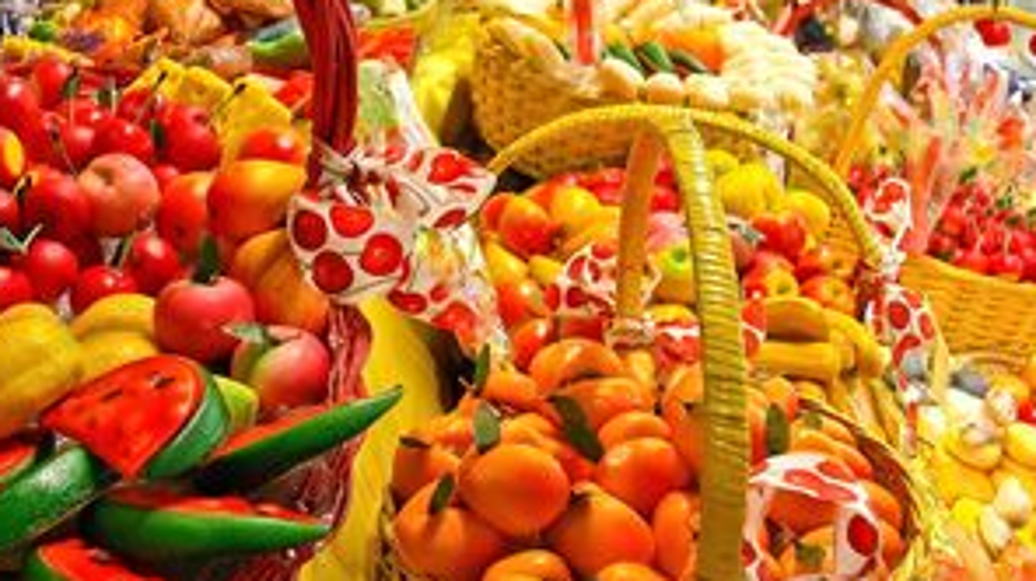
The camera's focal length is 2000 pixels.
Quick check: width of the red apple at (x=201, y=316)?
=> Approx. 3.5 cm.
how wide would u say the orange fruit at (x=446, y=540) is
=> Approx. 3.6 cm.
